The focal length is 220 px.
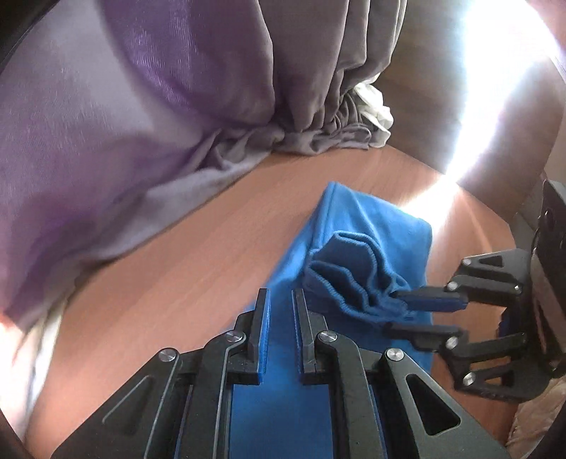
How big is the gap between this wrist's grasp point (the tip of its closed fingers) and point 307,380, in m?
0.068

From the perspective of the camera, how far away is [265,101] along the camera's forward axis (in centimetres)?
27.0

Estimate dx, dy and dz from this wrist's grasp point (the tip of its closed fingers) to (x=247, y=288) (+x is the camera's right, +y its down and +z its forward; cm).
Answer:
(-2.9, 1.2, 7.2)

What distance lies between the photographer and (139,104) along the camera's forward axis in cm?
12.9

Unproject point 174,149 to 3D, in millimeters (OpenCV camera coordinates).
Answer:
(-124, -109, 222)

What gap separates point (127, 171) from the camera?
0.166 meters

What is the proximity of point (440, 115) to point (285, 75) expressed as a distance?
0.416 m

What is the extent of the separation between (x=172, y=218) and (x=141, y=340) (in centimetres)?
14.5

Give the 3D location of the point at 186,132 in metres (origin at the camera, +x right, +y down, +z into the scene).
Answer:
(-0.115, -0.136, 0.231)

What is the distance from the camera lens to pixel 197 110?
0.232 meters

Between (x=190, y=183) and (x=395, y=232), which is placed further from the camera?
(x=190, y=183)

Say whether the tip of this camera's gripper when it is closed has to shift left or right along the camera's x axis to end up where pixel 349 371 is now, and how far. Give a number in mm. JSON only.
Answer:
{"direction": "right", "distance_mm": 23}

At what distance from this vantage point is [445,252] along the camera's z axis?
0.824ft

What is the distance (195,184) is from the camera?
251 mm

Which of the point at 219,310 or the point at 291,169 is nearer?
the point at 219,310

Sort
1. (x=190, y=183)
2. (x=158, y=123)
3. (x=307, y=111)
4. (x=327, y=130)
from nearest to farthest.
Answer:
(x=158, y=123) → (x=190, y=183) → (x=307, y=111) → (x=327, y=130)

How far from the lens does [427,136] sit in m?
0.413

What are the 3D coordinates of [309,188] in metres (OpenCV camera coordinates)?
(0.046, -0.077, 0.315)

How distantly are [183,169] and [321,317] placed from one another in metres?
0.257

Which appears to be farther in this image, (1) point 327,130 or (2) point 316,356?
(1) point 327,130

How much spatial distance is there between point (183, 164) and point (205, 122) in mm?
68

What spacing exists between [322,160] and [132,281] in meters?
0.358

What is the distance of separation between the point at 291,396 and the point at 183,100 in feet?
1.055

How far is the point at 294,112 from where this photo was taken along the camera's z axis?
317mm

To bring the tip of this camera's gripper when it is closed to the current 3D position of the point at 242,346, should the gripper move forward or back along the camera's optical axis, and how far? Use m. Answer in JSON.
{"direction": "back", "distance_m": 0.055}

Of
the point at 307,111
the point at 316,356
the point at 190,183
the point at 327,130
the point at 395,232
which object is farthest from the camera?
the point at 327,130

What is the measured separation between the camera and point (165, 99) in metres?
0.172
